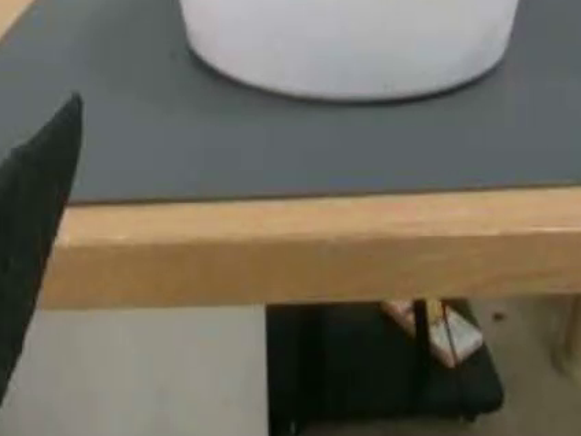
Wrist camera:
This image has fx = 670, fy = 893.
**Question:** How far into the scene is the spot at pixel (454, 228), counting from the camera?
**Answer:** ~281 millimeters

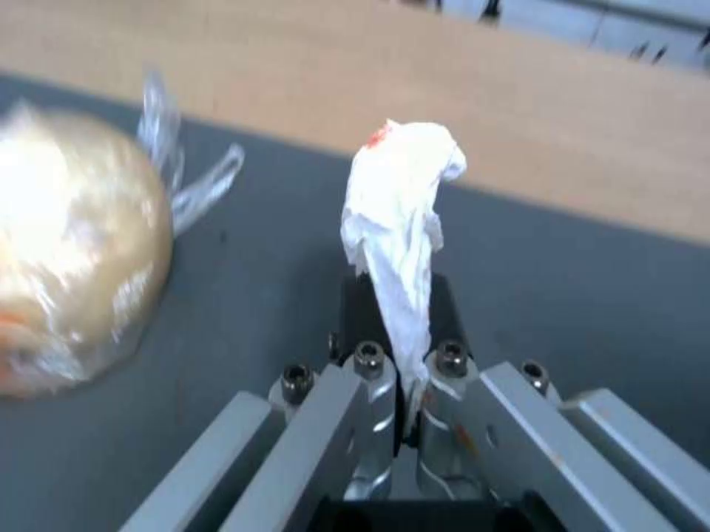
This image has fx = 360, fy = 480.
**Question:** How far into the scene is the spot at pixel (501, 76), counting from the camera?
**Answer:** ~324 millimeters

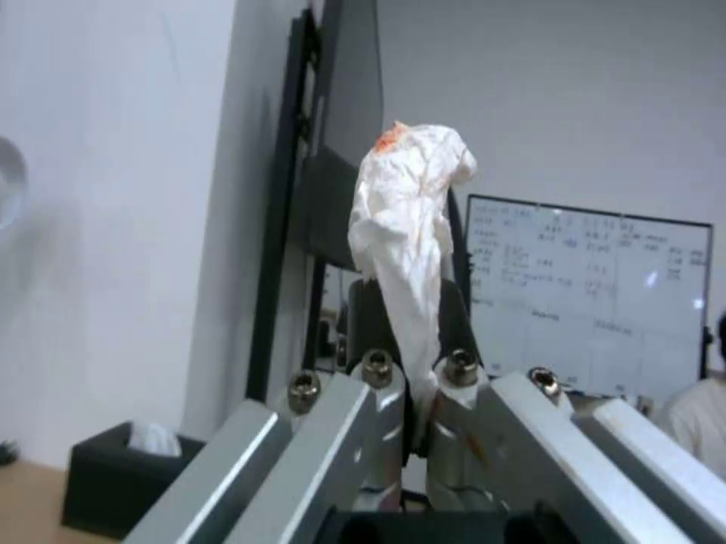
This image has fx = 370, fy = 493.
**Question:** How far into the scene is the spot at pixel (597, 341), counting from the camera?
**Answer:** ~2587 millimeters

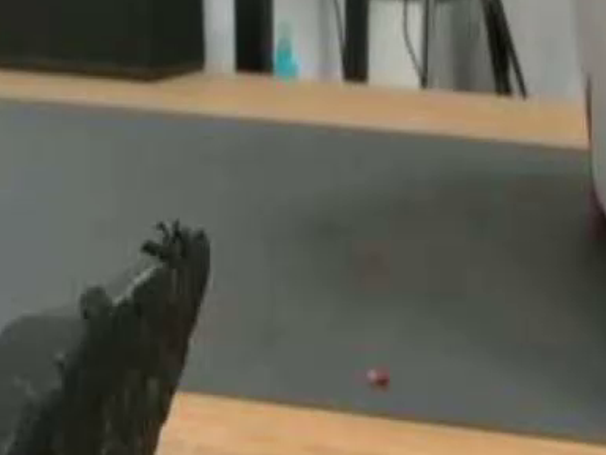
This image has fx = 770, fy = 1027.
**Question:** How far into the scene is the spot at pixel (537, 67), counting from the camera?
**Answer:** ~3018 millimeters

